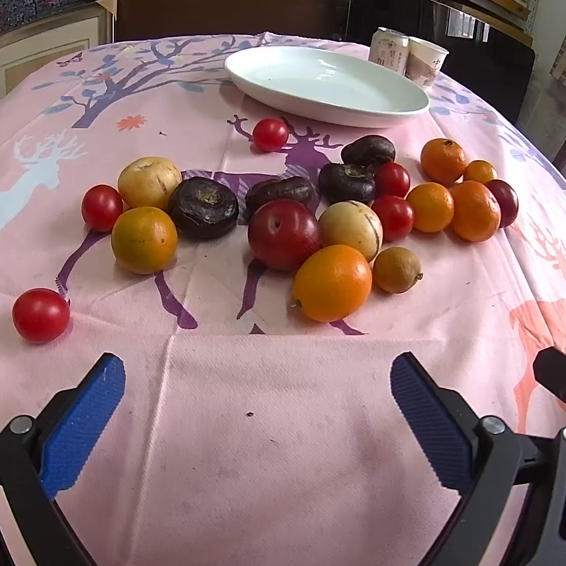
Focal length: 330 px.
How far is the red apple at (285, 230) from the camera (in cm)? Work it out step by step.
Actual size ≈ 3.8 cm
Edges: (256, 259), (309, 209)
Apparent size = √((309 - 256)² + (259 - 209)²) = 73 px
Depth = focal length · actual size / apparent size = 330 · 3.8 / 73 = 17.2 cm
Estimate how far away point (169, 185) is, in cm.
19.3
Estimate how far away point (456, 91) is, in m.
0.452
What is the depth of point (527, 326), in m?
0.164
